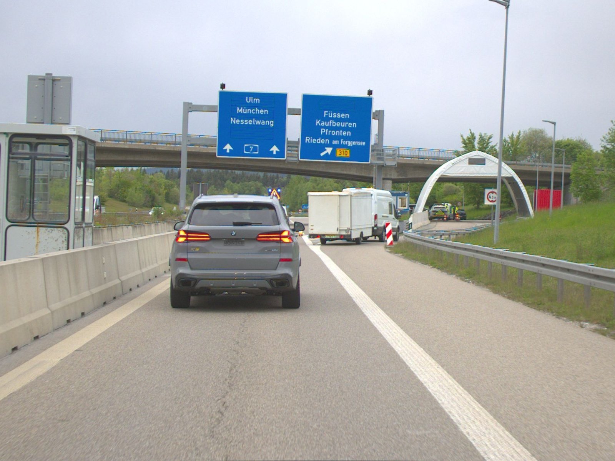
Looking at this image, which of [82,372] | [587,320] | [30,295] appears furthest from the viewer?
[587,320]

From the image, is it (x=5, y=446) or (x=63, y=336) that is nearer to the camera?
(x=5, y=446)

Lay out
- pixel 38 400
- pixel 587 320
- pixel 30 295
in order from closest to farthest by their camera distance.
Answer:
pixel 38 400, pixel 30 295, pixel 587 320

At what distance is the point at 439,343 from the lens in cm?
1517

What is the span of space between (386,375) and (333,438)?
11.3 feet

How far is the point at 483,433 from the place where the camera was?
9.05 m

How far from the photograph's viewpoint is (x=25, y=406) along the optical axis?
10.0 m

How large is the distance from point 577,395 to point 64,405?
4.18 metres

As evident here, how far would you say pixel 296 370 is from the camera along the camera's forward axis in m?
12.4

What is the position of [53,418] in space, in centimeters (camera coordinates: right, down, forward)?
(-184, 135, 957)

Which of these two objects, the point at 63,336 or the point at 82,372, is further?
the point at 63,336

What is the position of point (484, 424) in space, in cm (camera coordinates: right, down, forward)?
(126, 138, 942)

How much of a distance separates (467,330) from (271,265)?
10.9 feet

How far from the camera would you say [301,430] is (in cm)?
902

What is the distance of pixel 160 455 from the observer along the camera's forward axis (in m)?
8.15

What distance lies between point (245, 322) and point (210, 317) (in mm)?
804

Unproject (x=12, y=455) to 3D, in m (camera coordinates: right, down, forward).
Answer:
(-1.81, 1.37, 8.07)

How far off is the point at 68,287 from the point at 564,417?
8.77m

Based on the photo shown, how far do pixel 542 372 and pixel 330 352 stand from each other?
2498 mm

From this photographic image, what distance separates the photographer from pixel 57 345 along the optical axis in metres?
14.6

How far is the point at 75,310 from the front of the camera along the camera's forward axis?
16998mm

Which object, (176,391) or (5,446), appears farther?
(176,391)

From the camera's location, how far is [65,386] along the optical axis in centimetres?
1129
